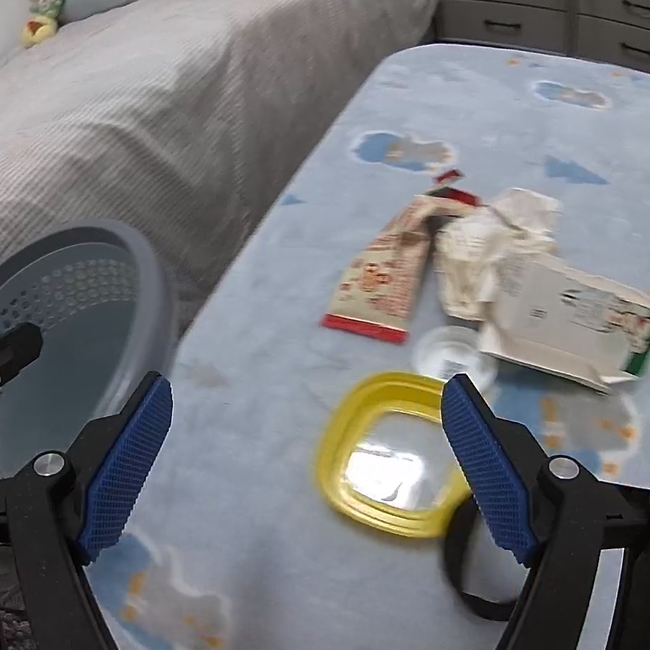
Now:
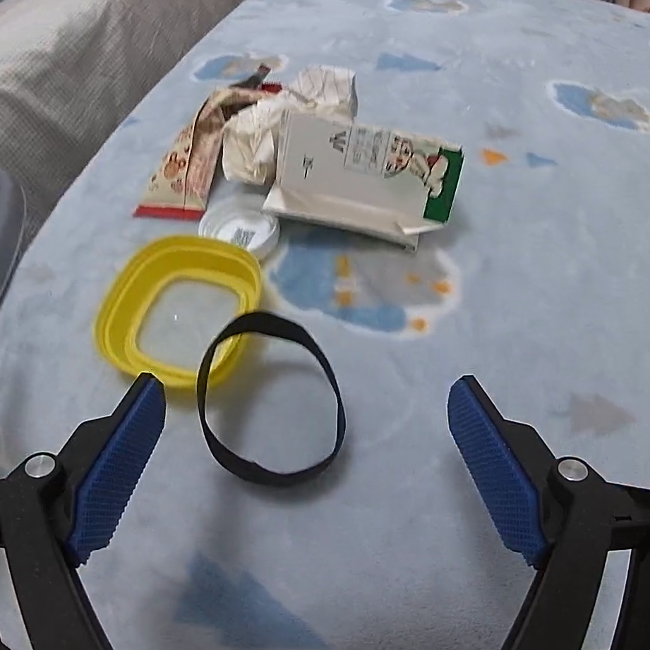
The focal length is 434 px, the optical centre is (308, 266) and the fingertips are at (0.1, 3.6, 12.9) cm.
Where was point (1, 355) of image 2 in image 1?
[166, 467]
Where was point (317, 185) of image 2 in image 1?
[538, 333]
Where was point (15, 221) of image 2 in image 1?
[169, 306]
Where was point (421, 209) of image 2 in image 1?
[621, 361]
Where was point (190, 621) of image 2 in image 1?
out of view
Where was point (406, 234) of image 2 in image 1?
[604, 382]
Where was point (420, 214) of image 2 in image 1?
[619, 366]
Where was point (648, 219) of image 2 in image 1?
out of view
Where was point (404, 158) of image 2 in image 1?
[619, 317]
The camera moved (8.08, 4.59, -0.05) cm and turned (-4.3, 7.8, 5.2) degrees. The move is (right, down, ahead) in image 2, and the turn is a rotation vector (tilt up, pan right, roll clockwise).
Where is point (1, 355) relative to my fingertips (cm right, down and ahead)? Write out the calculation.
In image 1: (166, 467)
Lens distortion: too large to triangulate
Depth ≈ 19.5 cm
Right of the camera ≈ -17.2 cm
Down from the camera ≈ 5.0 cm
Offset = (right, down, depth) - fingertips = (-17.2, 5.0, 19.5) - (0.1, 3.6, 12.9) = (-17.3, 1.4, 6.6) cm
Between the fingers? no
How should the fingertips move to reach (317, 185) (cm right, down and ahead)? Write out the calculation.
In image 1: (538, 333)
Lens distortion: too large to triangulate
Depth ≈ 19.4 cm
Right of the camera = (x - centre x) · depth / focal length = (317 - 308) · 19.4 / 434 = 0.4 cm
Down from the camera = (y - centre y) · depth / focal length = (185 - 266) · 19.4 / 434 = -3.6 cm
Offset = (right, down, depth) - fingertips = (0.4, -3.6, 19.4) - (0.1, 3.6, 12.9) = (0.3, -7.2, 6.5) cm
Between the fingers? no
